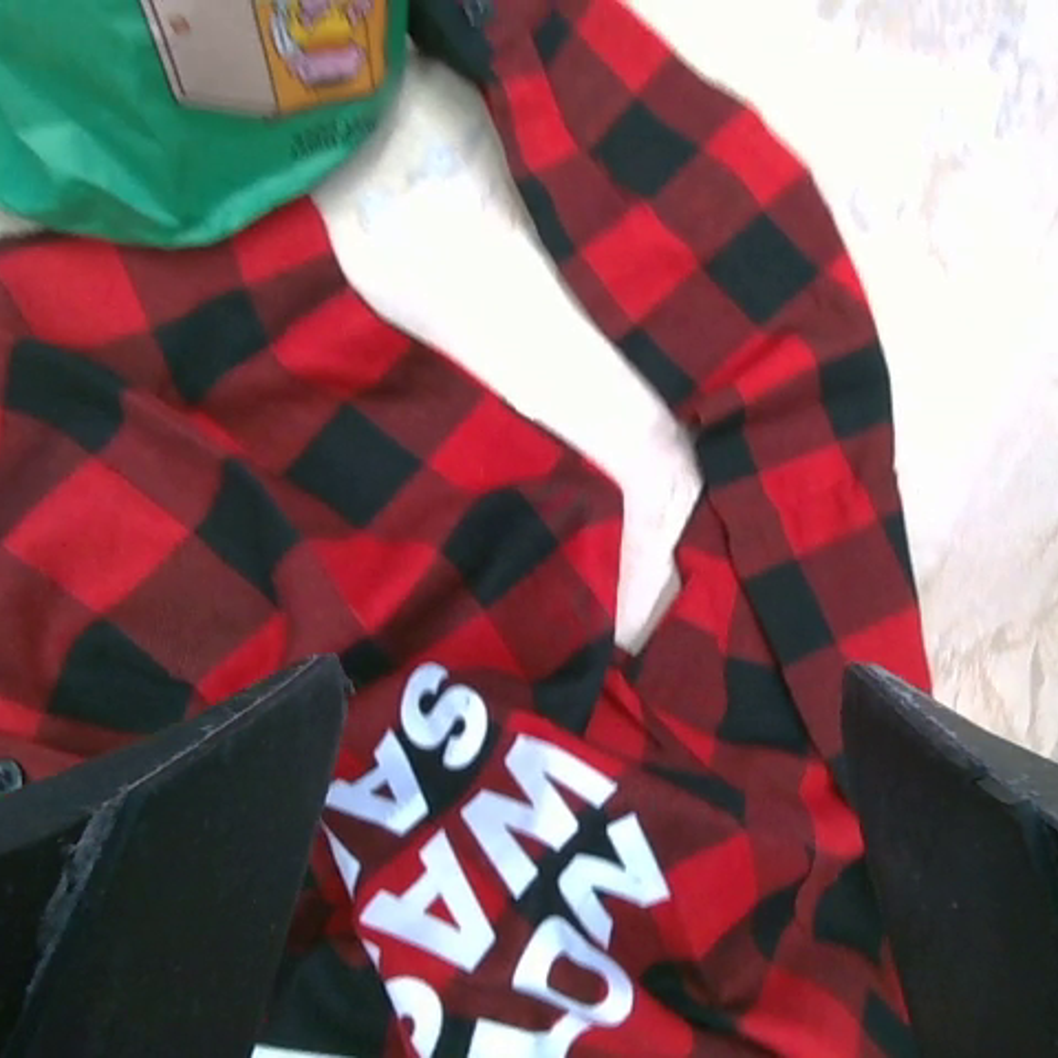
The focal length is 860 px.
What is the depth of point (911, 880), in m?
0.11
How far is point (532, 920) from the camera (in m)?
0.24
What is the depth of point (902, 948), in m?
0.11
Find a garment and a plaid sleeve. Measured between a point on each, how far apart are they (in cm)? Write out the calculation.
Garment: pixel (197, 474), depth: about 29.1 cm
Plaid sleeve: pixel (688, 230), depth: about 36.6 cm
Offset in the image plane: about 20.4 cm
Depth offset = 36.6 - 29.1 = 7.5 cm
Total distance = sqrt(offset in the image plane^2 + depth offset^2) = sqrt(20.4^2 + 7.5^2) = 21.7 cm
